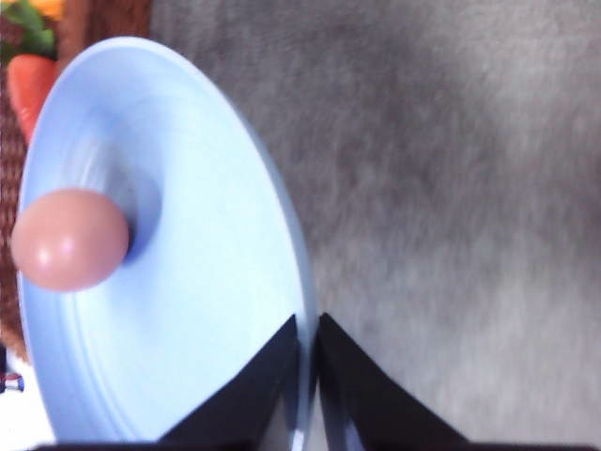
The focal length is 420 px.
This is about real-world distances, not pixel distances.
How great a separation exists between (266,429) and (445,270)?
11.7 cm

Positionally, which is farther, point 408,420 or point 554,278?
point 554,278

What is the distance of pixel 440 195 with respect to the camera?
6.56 inches

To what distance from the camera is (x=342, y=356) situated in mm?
95

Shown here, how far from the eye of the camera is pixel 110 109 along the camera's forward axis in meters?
0.183

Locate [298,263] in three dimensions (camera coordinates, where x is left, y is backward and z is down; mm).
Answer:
(3, -107, 10)

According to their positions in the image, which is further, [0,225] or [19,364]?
[19,364]

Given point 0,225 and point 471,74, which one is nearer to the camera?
point 471,74

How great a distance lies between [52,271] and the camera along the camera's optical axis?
0.171 m

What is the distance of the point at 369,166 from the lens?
0.185 meters

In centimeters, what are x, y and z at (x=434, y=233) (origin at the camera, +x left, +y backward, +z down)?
(-5.0, -16.9, 0.4)

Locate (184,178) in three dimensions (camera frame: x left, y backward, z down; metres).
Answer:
(0.049, -0.167, -0.018)

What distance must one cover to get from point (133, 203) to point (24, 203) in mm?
69

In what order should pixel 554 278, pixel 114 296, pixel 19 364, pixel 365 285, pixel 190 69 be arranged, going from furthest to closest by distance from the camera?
pixel 19 364, pixel 114 296, pixel 365 285, pixel 554 278, pixel 190 69

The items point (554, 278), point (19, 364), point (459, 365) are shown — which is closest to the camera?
point (554, 278)

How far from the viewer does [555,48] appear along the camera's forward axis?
0.463ft

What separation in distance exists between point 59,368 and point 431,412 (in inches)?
8.20

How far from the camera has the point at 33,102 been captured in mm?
279

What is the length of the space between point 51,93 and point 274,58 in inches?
4.02

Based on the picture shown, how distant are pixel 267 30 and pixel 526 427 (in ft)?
0.682

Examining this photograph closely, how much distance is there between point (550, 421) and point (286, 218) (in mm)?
120

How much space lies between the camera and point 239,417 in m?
0.071

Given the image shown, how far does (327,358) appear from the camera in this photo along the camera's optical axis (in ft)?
0.313
